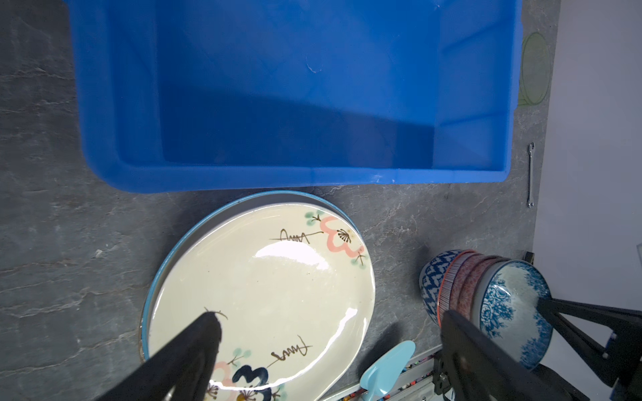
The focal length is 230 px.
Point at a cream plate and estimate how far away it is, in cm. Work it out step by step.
Pixel: (279, 268)
Edge pixels: (155, 302), (373, 302)
Size in pixels = 373 - 155 = 218 px
Actual size ~ 19.7 cm
Depth = focal length * actual size / size in pixels = 230 * 19.7 / 218 = 20.8 cm
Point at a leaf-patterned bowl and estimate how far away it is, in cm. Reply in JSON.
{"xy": [513, 324], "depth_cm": 29.5}
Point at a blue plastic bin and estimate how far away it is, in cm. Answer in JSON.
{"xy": [230, 94], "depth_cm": 20.3}
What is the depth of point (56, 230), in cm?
16.4
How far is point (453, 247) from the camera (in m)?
0.391
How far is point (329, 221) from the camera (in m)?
0.215
